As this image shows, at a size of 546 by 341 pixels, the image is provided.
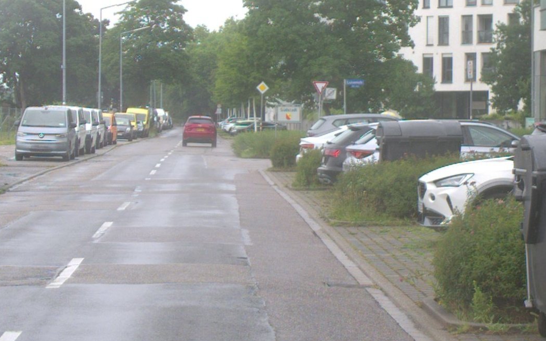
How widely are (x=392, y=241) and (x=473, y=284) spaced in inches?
402

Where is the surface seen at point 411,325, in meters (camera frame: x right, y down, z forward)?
(1.17, 1.29, 14.97)

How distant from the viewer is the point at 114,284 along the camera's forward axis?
17.0 meters

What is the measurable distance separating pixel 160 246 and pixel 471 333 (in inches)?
346

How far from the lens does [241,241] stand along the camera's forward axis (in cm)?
2343

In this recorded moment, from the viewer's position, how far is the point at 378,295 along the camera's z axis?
58.0 feet

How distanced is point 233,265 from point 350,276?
1310mm

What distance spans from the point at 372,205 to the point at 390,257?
15.2ft

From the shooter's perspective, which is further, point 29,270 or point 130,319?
point 29,270

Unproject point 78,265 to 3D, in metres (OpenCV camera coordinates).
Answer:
(-2.12, 1.03, 19.38)

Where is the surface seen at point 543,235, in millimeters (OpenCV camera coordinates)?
(1858, 442, 12250)

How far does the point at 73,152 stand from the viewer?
203 ft

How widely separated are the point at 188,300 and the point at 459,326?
105 inches

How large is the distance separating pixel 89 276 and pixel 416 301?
3394 millimetres

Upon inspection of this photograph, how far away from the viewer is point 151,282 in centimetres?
1721

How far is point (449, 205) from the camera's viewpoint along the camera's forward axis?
21.0 metres

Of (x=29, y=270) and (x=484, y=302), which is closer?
(x=484, y=302)

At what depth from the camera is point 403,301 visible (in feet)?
55.0

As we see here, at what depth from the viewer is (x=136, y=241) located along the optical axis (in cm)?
2304

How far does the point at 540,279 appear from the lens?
42.1 ft
